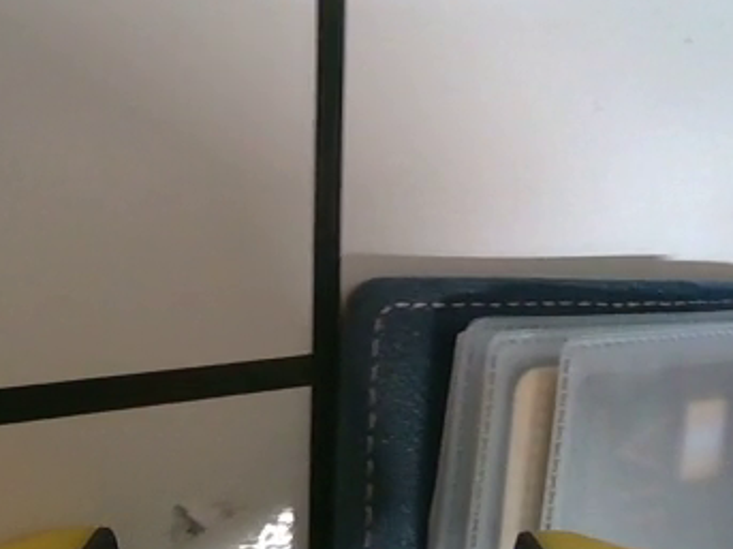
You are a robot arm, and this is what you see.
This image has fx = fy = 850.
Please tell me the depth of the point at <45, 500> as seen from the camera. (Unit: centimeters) About 8.9 cm.
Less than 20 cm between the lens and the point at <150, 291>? Yes.
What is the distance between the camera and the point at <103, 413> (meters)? About 0.091 m.
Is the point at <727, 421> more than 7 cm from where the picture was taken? Yes.
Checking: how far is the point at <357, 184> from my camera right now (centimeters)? About 10.3 cm.
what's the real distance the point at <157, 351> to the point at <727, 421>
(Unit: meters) About 0.083 m.
